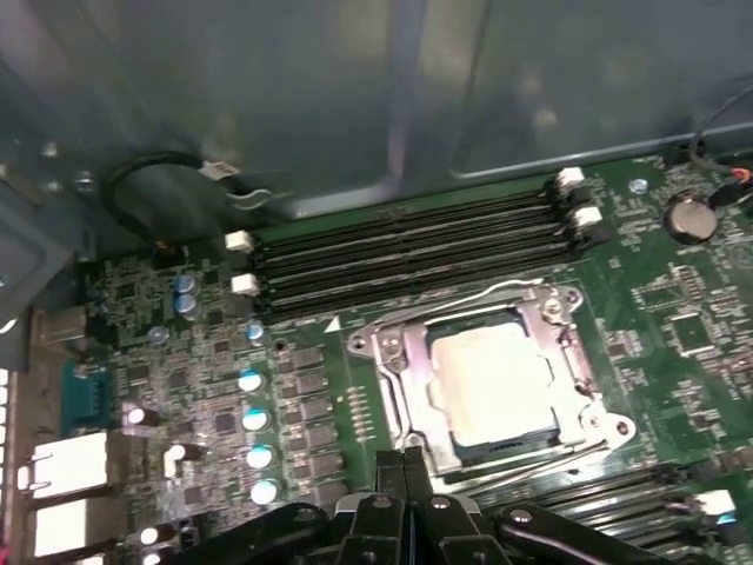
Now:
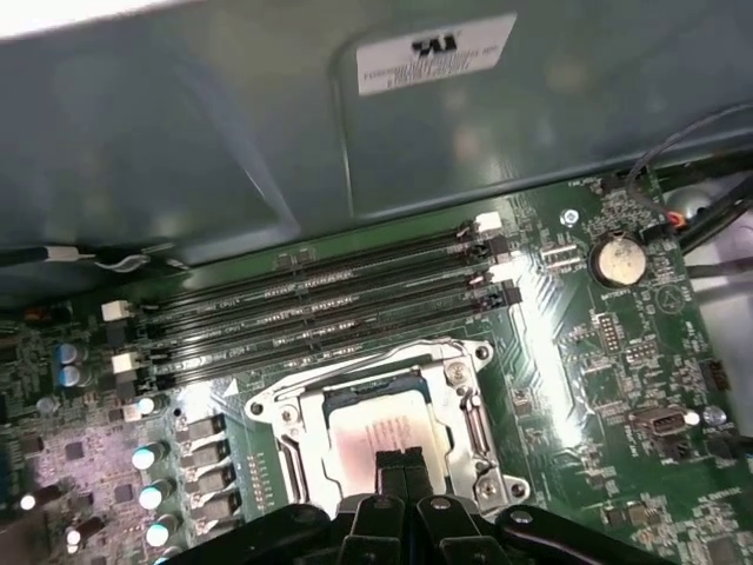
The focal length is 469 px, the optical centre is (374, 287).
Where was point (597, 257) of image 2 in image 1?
[669, 215]
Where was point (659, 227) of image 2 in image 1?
[724, 190]
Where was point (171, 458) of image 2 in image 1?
[272, 389]
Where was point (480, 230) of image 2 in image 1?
[564, 182]
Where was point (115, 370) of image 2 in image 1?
[235, 291]
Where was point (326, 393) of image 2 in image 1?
[428, 326]
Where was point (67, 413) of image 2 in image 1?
[175, 344]
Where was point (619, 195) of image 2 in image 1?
[680, 170]
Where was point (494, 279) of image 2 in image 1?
[581, 223]
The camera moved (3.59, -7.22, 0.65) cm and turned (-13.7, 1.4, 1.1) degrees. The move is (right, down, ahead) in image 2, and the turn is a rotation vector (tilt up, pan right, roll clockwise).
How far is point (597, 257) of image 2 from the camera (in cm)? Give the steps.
In image 1: (669, 215)
Lens distortion: small
Corrected for the turn = (669, 215) rotated by (13.7, -1.4, -1.1) degrees = (671, 90)
Parallax in y = 90 - 257 = -167 px
Pixels from centre = 90 - 287 = -197 px
Depth = (focal length · move down - pixels from centre · move ahead) / parallax = (469 · (-7.22) - (-197) · 0.65) / (-167) = (-3386.18 - (-128.05)) / (-167) = -3258.13 / (-167) = 19.5 cm
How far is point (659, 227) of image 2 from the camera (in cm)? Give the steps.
In image 1: (724, 190)
Lens distortion: small
Corrected for the turn = (724, 190) rotated by (13.7, -1.4, -1.1) degrees = (732, 60)
Parallax in y = 60 - 227 = -167 px
Pixels from centre = 60 - 287 = -227 px
Depth = (focal length · move down - pixels from centre · move ahead) / parallax = (469 · (-7.22) - (-227) · 0.65) / (-167) = (-3386.18 - (-147.55)) / (-167) = -3238.63 / (-167) = 19.4 cm
